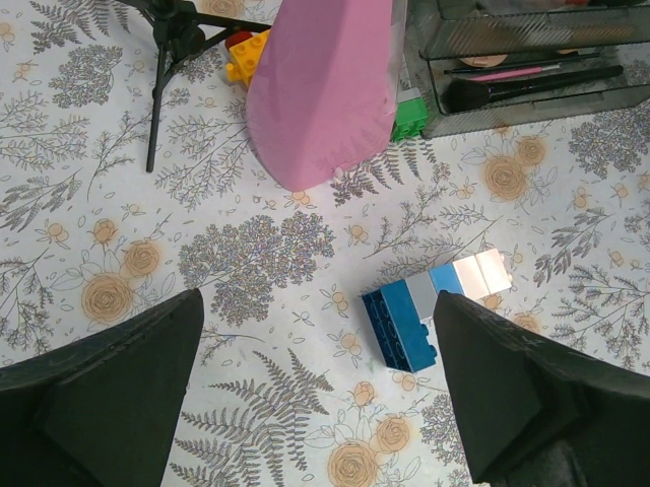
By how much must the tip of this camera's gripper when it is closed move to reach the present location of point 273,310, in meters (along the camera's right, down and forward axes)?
(-0.039, 0.035, 0.212)

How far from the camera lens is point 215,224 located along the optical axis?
370 mm

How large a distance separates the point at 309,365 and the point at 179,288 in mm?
123

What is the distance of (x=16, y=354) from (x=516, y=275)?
1.373 ft

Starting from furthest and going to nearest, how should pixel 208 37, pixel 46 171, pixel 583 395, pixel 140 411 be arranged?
pixel 208 37 > pixel 46 171 > pixel 140 411 > pixel 583 395

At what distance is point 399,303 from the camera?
30.9 centimetres

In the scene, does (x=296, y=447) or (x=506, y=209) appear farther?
(x=506, y=209)

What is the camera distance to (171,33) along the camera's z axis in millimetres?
332

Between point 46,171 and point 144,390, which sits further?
point 46,171

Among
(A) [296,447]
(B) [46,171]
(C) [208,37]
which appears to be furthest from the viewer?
(C) [208,37]

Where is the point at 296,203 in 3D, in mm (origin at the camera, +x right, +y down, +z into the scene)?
(-25, -35, 383)

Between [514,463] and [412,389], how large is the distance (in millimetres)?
284

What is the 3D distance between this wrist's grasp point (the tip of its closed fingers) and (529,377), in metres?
0.08

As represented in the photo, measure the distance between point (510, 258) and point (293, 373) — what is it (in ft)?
0.72

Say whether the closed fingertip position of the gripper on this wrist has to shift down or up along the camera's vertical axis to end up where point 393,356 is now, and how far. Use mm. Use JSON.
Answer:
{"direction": "down", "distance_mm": 67}

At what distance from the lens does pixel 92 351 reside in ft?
0.29

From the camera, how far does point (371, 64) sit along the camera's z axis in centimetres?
26.6

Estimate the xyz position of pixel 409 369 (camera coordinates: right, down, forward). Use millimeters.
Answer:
(60, 89, 307)

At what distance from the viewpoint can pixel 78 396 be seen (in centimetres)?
7.5

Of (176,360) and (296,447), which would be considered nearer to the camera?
(176,360)

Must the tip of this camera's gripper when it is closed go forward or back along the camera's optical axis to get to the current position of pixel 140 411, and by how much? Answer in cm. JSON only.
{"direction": "back", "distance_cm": 4.9}

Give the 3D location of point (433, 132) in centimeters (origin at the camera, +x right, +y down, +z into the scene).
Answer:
(9.9, -10.2, 40.2)

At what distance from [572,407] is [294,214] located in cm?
32.3

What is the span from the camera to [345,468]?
1.119 feet

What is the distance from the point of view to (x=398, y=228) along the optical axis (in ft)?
1.28

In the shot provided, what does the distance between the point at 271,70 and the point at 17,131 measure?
238 millimetres

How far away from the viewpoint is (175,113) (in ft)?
1.27
